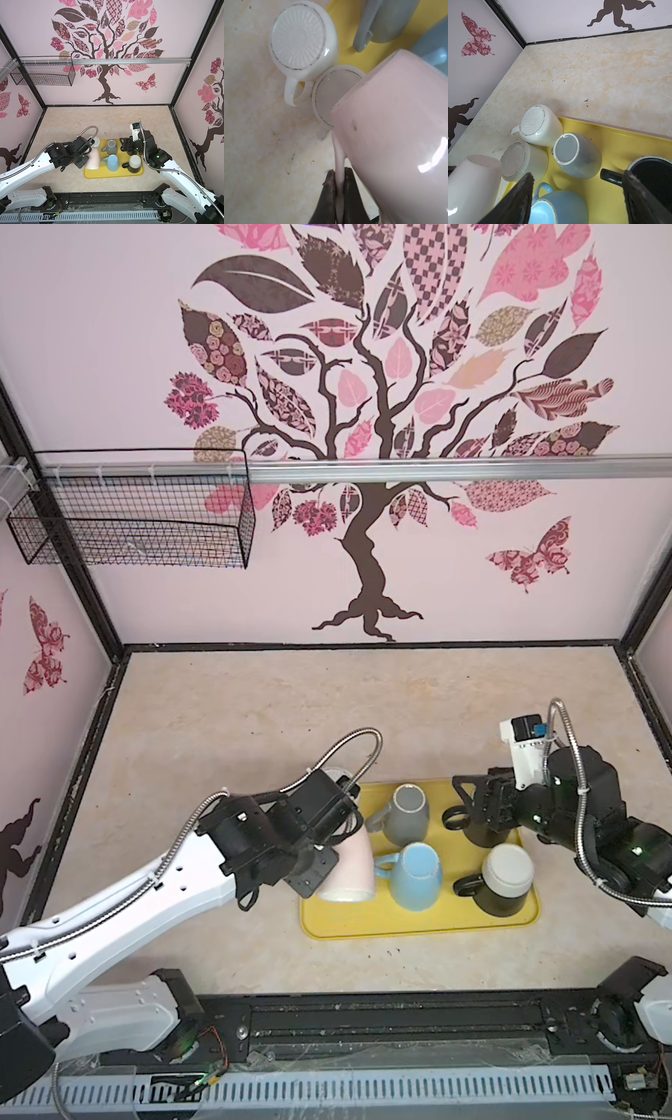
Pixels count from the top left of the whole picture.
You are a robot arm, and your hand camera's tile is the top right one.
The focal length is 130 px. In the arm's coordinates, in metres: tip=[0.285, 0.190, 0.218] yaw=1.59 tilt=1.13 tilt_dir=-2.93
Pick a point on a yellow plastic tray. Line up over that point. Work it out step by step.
Yellow plastic tray: at (626, 139)
Spot straight below the gripper: (616, 196)
Gap right in the picture ≈ 0.040 m
Gap up in the picture ≈ 0.100 m
Picture right, in the arm's axes = (cos(yaw), sin(yaw)) = (cos(1.59), sin(1.59)) = (-0.019, 1.000)
Picture up, in the arm's axes = (-sin(yaw), cos(yaw)) = (-1.000, -0.019)
Move = gap right × picture right + gap up × picture up = 0.040 × (-0.019, 1.000) + 0.100 × (-1.000, -0.019) = (-0.101, 0.038) m
New position = tip + move = (0.285, 0.190) + (-0.101, 0.038) = (0.184, 0.228) m
Distance to move = √((-0.101)² + 0.038²) = 0.108 m
Lined up before moving (within 0.02 m)? 0.108 ≥ 0.02, so no
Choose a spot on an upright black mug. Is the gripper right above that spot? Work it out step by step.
Upright black mug: at (664, 184)
Spot straight below the gripper: (616, 196)
Gap right in the picture ≈ 0.073 m
Gap up in the picture ≈ 0.006 m
Picture right, in the arm's axes = (cos(yaw), sin(yaw)) = (cos(1.59), sin(1.59)) = (-0.019, 1.000)
Picture up, in the arm's axes = (-sin(yaw), cos(yaw)) = (-1.000, -0.019)
Move = gap right × picture right + gap up × picture up = 0.073 × (-0.019, 1.000) + 0.006 × (-1.000, -0.019) = (-0.007, 0.073) m
New position = tip + move = (0.285, 0.190) + (-0.007, 0.073) = (0.278, 0.263) m
Distance to move = √((-0.007)² + 0.073²) = 0.073 m
Lined up (within 0.02 m)? 0.073 ≥ 0.02, so no
